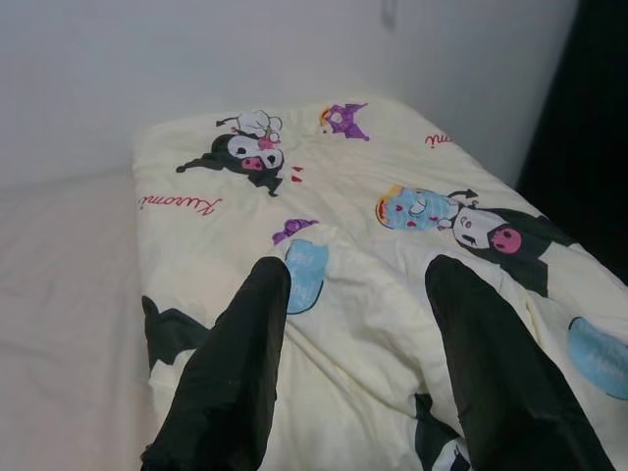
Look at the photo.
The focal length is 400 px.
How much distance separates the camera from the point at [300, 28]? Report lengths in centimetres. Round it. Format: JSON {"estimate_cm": 83}
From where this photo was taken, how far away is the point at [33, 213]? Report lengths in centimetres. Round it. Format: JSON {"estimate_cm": 78}
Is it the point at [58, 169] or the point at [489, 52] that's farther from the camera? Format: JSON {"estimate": "point at [489, 52]"}
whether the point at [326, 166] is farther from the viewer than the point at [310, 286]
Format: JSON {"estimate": true}
